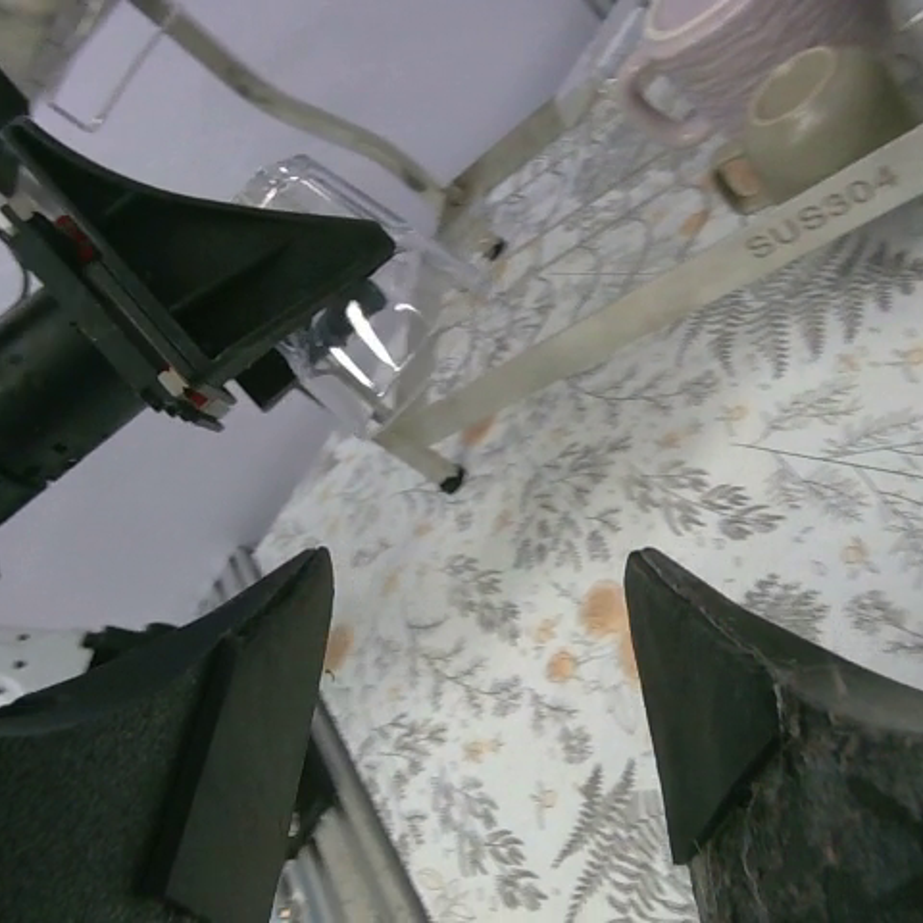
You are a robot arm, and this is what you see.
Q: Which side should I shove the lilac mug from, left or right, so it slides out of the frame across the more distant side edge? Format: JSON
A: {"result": "right"}
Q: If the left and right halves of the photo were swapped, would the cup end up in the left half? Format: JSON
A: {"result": "yes"}
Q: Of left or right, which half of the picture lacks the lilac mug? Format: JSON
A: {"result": "left"}
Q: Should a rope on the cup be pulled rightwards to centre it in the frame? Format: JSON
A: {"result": "no"}
